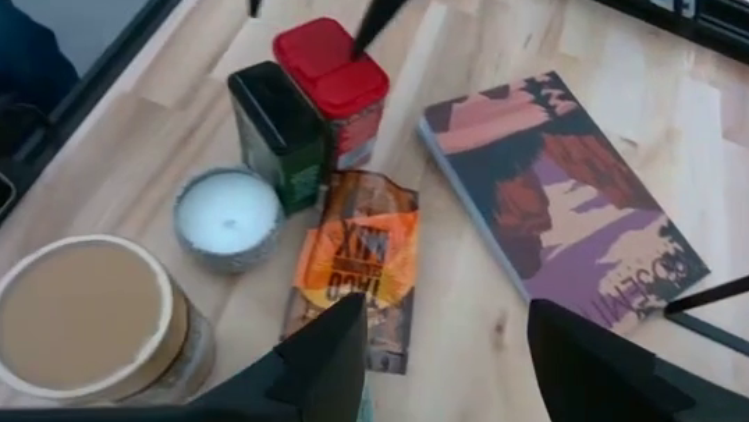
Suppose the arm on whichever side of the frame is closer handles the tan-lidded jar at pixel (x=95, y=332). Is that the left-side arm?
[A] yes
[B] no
[A] yes
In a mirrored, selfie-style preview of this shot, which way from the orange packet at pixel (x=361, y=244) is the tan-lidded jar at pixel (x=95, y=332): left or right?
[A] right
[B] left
[A] right
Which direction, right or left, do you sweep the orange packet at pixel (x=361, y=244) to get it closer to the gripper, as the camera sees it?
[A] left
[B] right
[B] right
